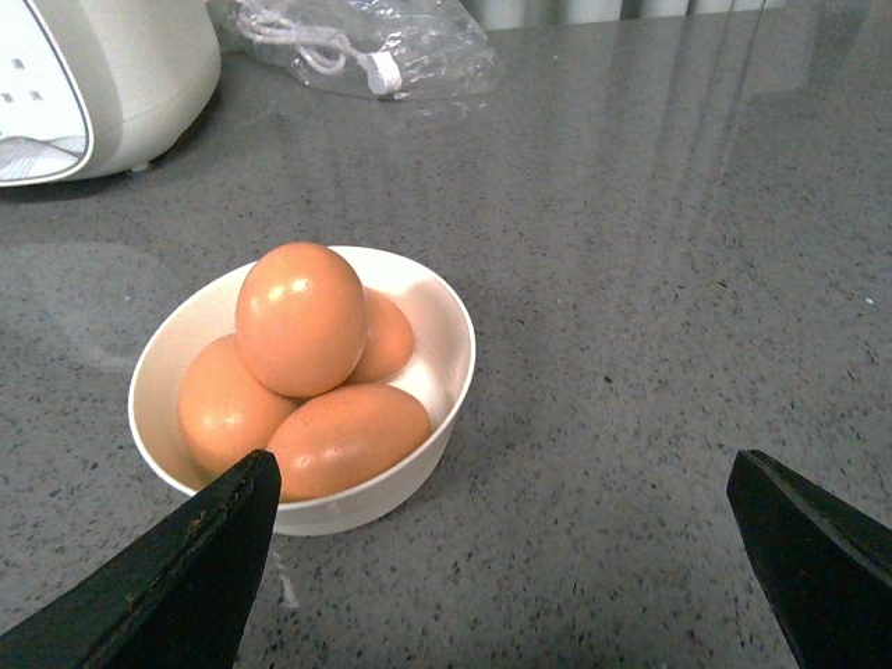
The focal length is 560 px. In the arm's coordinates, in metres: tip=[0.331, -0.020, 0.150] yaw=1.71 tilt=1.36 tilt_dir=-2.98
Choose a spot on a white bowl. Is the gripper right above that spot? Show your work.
White bowl: pixel (438, 372)
Spot straight below the gripper: (497, 651)
Error right in the picture ≈ -0.017 m
Error up in the picture ≈ 0.094 m
Picture right, in the arm's axes = (cos(yaw), sin(yaw)) = (cos(1.71), sin(1.71)) = (-0.139, 0.990)
Picture up, in the arm's axes = (-sin(yaw), cos(yaw)) = (-0.990, -0.139)
Move = error right × picture right + error up × picture up = -0.017 × (-0.139, 0.990) + 0.094 × (-0.990, -0.139) = (-0.091, -0.030) m
New position = tip + move = (0.331, -0.020) + (-0.091, -0.030) = (0.240, -0.050) m
Length of the move = √((-0.091)² + (-0.030)²) = 0.096 m
Lined up (within 0.02 m)? 0.096 ≥ 0.02, so no
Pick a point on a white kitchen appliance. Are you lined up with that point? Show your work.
White kitchen appliance: pixel (106, 80)
Spot straight below the gripper: (497, 651)
Error right in the picture ≈ -0.200 m
Error up in the picture ≈ 0.264 m
Picture right, in the arm's axes = (cos(yaw), sin(yaw)) = (cos(1.71), sin(1.71)) = (-0.139, 0.990)
Picture up, in the arm's axes = (-sin(yaw), cos(yaw)) = (-0.990, -0.139)
Move = error right × picture right + error up × picture up = -0.200 × (-0.139, 0.990) + 0.264 × (-0.990, -0.139) = (-0.234, -0.235) m
New position = tip + move = (0.331, -0.020) + (-0.234, -0.235) = (0.097, -0.255) m
Length of the move = √((-0.234)² + (-0.235)²) = 0.332 m
Lined up (within 0.02 m)? 0.332 ≥ 0.02, so no
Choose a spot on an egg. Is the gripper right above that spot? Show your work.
Egg: pixel (301, 312)
Spot straight below the gripper: (497, 651)
Error right in the picture ≈ -0.052 m
Error up in the picture ≈ 0.065 m
Picture right, in the arm's axes = (cos(yaw), sin(yaw)) = (cos(1.71), sin(1.71)) = (-0.139, 0.990)
Picture up, in the arm's axes = (-sin(yaw), cos(yaw)) = (-0.990, -0.139)
Move = error right × picture right + error up × picture up = -0.052 × (-0.139, 0.990) + 0.065 × (-0.990, -0.139) = (-0.057, -0.061) m
New position = tip + move = (0.331, -0.020) + (-0.057, -0.061) = (0.274, -0.081) m
Length of the move = √((-0.057)² + (-0.061)²) = 0.083 m
Lined up (within 0.02 m)? 0.083 ≥ 0.02, so no
